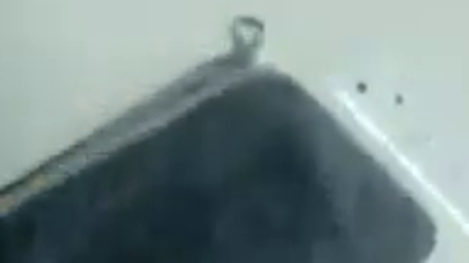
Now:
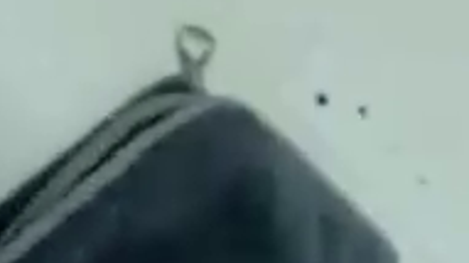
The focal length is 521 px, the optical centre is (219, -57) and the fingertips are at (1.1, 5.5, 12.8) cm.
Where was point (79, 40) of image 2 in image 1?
[141, 20]
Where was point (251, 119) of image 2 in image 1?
[295, 87]
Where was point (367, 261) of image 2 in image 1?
[402, 226]
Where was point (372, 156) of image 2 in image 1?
[408, 140]
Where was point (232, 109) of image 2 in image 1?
[277, 76]
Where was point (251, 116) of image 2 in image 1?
[295, 85]
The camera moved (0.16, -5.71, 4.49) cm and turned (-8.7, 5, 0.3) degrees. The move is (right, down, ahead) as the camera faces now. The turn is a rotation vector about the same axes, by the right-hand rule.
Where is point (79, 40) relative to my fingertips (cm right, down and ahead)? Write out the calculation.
In image 1: (141, 20)
Lens distortion: small
With the camera's turn undone = (141, 20) rotated by (8.7, -5, -0.3) degrees = (95, -59)
Disparity in y = -59 - 40 = -99 px
Pixels from centre = -59 - (-57) = -2 px
Depth = (focal length * move down - pixels from centre * move ahead) / disparity = (521 * (-5.71) - (-2) * 4.49) / (-99) = (-2974.91 - (-8.98)) / (-99) = -2965.93 / (-99) = 30.0 cm
Right of the camera: about -8.3 cm
Down from the camera: about 5.8 cm
From the fingertips = (right, down, depth) - fingertips = (-8.3, 5.8, 30.0) - (1.1, 5.5, 12.8) = (-9.4, 0.3, 17.2) cm
Between the fingers? no
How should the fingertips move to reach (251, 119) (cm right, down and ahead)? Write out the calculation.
In image 1: (295, 87)
Lens distortion: small
With the camera's turn undone = (295, 87) rotated by (8.7, -5, -0.3) degrees = (248, 3)
Disparity in y = 3 - 119 = -116 px
Pixels from centre = 3 - (-57) = 60 px
Depth = (focal length * move down - pixels from centre * move ahead) / disparity = (521 * (-5.71) - 60 * 4.49) / (-116) = (-2974.91 - 269.4) / (-116) = -3244.31 / (-116) = 28.0 cm
Right of the camera: about 1.8 cm
Down from the camera: about 9.8 cm
From the fingertips = (right, down, depth) - fingertips = (1.8, 9.8, 28.0) - (1.1, 5.5, 12.8) = (0.7, 4.3, 15.2) cm
Between the fingers? no
